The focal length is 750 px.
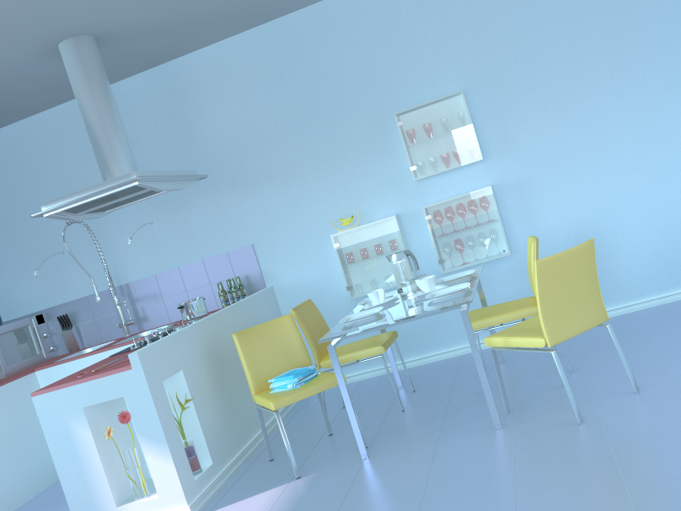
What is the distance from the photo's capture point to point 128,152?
4251 millimetres

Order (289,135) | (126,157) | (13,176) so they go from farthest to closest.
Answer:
(13,176) → (289,135) → (126,157)

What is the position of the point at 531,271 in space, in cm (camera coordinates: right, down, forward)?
(103, 9, 406)

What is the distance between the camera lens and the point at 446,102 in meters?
4.68

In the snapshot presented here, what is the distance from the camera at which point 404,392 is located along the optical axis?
445 centimetres

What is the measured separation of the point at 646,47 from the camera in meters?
4.54

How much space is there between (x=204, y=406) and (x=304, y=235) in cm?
170

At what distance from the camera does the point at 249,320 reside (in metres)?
4.65

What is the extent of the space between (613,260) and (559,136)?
848mm

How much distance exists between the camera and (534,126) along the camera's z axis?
15.5ft

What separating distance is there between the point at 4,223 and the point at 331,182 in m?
2.57

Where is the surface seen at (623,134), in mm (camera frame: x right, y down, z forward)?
(1734, -741, 4618)

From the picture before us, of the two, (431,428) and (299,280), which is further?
(299,280)

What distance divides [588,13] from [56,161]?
12.4ft

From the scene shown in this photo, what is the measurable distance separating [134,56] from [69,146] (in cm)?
100

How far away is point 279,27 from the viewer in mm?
5017

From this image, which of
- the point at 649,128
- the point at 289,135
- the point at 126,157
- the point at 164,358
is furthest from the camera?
the point at 289,135

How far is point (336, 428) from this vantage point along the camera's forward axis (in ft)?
13.5

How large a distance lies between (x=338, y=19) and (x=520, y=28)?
3.82ft

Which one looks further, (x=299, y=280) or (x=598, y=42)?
(x=299, y=280)

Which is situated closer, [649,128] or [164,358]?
[164,358]

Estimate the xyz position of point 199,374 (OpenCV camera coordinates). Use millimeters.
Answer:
(-725, 612, 3816)

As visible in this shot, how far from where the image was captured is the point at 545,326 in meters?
3.09
